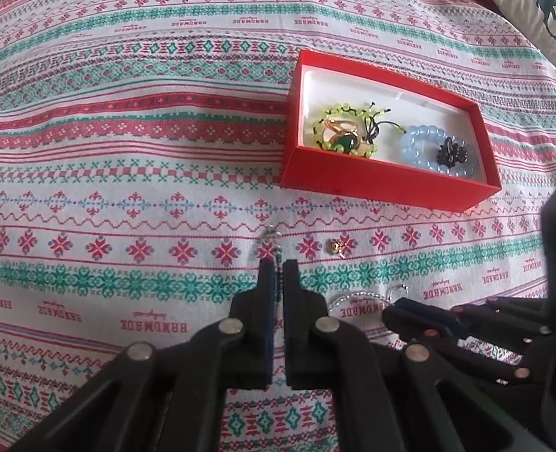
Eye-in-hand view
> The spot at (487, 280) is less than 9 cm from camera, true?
no
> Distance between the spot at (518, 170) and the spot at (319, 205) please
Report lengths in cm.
Roughly 28.2 cm.
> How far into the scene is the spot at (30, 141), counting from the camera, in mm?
The depth is 182 mm.
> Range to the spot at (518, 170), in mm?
Somewhere near 270 mm.
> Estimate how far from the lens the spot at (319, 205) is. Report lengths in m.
Approximately 0.218 m.
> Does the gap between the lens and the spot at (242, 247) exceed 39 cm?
no
